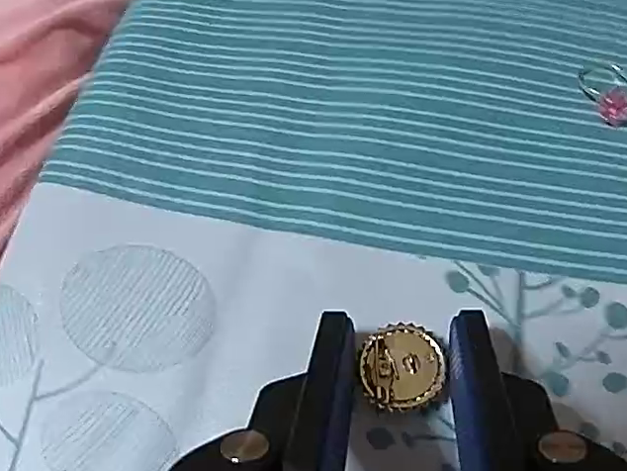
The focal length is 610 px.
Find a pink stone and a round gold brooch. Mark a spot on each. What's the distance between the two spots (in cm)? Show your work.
Pink stone: at (611, 99), depth ≈ 16.5 cm
Round gold brooch: at (400, 367), depth ≈ 12.4 cm
Gap across the image ≈ 8.7 cm
Depth gap = 16.5 - 12.4 = 4.1 cm
Distance = √(gap across the image² + depth gap²) = √(8.7² + 4.1²) = 9.6 cm
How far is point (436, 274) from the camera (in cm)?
13.9
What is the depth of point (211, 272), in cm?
14.1
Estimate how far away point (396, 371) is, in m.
0.123
